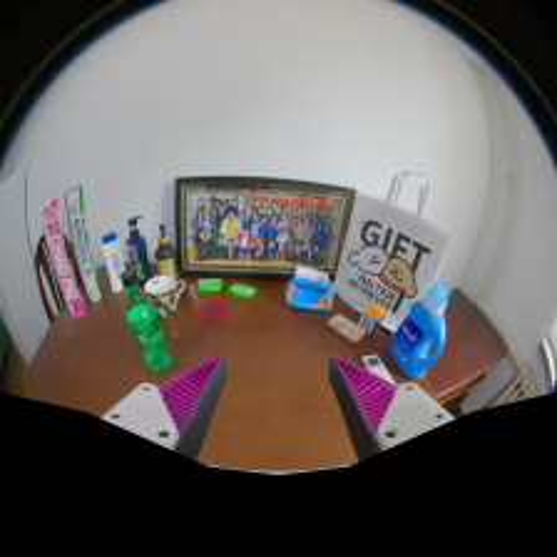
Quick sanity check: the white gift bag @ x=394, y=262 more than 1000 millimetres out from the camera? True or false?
false
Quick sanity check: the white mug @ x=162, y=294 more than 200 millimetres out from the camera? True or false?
true
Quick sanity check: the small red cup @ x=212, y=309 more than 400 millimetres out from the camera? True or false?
true
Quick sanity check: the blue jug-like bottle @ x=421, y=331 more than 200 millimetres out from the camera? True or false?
true
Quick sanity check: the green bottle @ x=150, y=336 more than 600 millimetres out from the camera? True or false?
false
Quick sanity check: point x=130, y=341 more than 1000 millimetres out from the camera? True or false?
false
